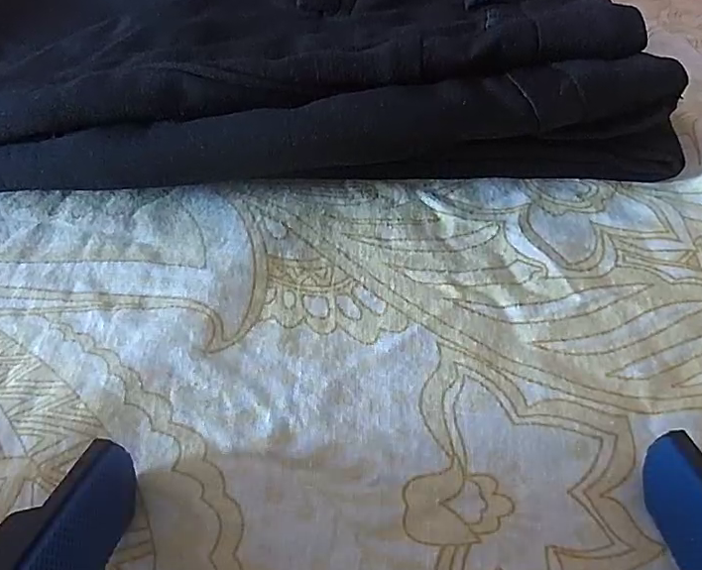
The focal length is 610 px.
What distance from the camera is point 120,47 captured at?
0.204m

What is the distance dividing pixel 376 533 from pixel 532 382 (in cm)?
4.6

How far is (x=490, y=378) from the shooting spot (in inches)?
4.93

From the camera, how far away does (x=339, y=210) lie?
0.168m

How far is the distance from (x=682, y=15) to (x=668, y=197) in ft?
0.577

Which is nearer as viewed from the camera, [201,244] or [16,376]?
[16,376]

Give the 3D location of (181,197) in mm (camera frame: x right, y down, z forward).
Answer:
(-51, -26, 178)

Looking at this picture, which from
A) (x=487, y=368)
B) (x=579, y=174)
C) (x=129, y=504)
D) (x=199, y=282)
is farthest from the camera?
(x=579, y=174)

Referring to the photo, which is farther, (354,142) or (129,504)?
(354,142)

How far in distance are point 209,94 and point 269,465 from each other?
98 mm

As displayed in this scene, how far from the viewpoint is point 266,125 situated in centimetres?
15.6

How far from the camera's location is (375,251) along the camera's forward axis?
0.509ft

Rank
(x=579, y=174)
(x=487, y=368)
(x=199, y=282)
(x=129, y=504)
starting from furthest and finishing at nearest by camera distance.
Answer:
(x=579, y=174) → (x=199, y=282) → (x=487, y=368) → (x=129, y=504)

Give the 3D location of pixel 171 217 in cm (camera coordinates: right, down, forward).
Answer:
(-5.2, -1.9, 17.1)

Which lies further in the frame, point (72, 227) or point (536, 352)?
point (72, 227)

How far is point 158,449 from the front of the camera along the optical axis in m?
0.117

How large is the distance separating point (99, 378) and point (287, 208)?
7.0 centimetres

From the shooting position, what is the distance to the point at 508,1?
7.67 inches

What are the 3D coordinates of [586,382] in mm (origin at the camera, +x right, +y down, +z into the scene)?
(50, 21, 123)

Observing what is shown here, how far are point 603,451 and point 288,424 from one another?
6.3 cm

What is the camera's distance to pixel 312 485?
111 mm

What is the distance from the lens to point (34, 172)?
16.7cm

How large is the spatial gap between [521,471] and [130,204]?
13.4 cm
